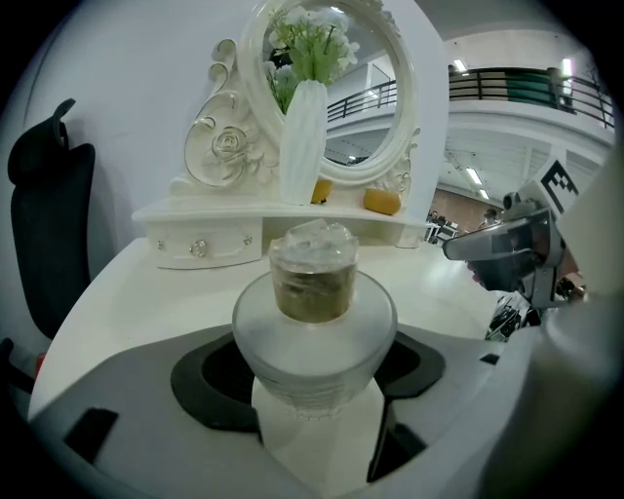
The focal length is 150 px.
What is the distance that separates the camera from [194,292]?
0.481 feet

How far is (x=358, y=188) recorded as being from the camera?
0.373 meters

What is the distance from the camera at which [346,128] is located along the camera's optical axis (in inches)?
120.63

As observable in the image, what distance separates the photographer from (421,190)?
0.556 meters

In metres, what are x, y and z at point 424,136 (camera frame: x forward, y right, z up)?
(0.430, 0.461, 0.466)

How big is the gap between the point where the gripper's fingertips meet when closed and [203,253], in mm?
175

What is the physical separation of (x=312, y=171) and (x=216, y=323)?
251mm

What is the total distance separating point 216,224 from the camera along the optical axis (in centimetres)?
16.9

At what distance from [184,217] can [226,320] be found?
129 millimetres

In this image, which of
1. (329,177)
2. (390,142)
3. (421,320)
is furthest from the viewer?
(390,142)

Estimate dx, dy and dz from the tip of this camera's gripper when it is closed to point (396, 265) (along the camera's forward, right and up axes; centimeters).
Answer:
(19.3, 17.9, 1.6)

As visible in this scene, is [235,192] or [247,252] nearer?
[247,252]

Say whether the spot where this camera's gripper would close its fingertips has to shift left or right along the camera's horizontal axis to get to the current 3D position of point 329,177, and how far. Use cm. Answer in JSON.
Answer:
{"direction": "right", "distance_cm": 2.9}

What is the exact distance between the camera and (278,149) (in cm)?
25.2

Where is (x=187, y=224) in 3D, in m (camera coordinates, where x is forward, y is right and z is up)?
(0.149, -0.156, 0.031)

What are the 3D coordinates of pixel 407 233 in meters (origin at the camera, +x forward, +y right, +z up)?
(0.388, 0.276, 0.046)

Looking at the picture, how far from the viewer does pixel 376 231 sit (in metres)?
0.450

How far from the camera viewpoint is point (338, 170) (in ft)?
1.053

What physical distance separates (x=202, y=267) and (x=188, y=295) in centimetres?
5.1

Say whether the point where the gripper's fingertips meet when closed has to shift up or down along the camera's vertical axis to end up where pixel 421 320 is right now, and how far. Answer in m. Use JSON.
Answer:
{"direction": "down", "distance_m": 0.046}

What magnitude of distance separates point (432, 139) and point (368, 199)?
55.9 cm

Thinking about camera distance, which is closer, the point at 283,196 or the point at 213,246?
the point at 213,246

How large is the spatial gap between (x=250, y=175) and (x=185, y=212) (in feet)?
0.518

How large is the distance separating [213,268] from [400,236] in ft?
1.491

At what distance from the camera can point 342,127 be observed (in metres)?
3.130

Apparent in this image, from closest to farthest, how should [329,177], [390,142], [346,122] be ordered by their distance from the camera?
1. [329,177]
2. [390,142]
3. [346,122]

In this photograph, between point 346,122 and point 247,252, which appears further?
point 346,122
